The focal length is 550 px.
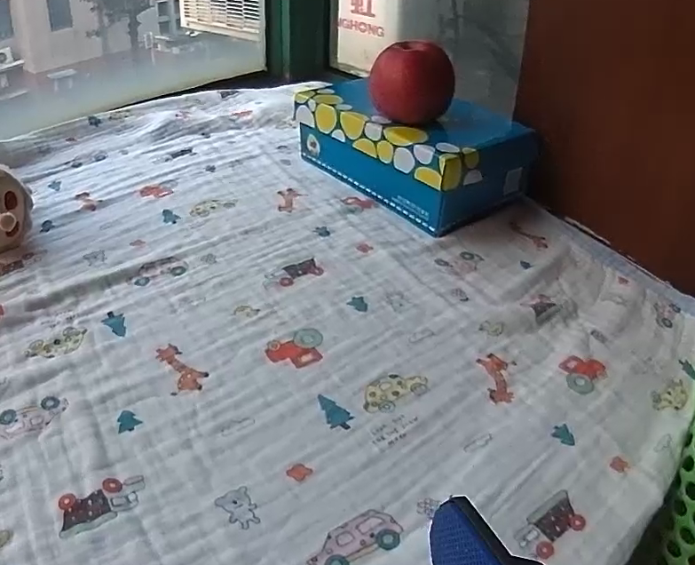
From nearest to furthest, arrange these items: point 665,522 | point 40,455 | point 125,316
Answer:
point 40,455, point 665,522, point 125,316

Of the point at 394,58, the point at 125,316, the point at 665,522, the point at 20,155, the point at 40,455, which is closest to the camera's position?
the point at 40,455

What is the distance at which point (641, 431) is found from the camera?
1.138 ft

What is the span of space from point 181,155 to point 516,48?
932mm

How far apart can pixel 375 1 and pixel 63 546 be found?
1.103 meters

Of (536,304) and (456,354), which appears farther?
(536,304)

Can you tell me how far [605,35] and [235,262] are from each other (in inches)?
16.88

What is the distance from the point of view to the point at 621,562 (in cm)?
26.6

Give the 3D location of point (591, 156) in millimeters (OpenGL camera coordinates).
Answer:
(263, 135, -530)

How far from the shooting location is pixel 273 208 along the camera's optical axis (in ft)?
1.802

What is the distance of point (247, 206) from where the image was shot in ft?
1.794

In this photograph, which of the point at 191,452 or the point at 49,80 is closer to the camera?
the point at 191,452

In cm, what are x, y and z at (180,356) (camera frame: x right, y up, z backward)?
(-11.7, -5.2, -37.2)

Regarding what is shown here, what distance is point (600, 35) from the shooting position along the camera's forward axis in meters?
0.465

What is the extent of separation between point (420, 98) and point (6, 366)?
431 millimetres

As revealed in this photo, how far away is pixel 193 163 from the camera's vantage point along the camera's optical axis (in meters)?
0.624

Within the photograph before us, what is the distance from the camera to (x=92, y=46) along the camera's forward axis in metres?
0.668

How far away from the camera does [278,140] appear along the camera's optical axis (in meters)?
0.691

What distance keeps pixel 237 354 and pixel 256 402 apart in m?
0.048

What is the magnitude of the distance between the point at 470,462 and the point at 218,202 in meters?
0.366

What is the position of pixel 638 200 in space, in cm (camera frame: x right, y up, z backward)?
(30.7, 9.1, -50.8)

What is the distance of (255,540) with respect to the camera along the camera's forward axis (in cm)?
26.6

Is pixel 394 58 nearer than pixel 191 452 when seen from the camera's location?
No
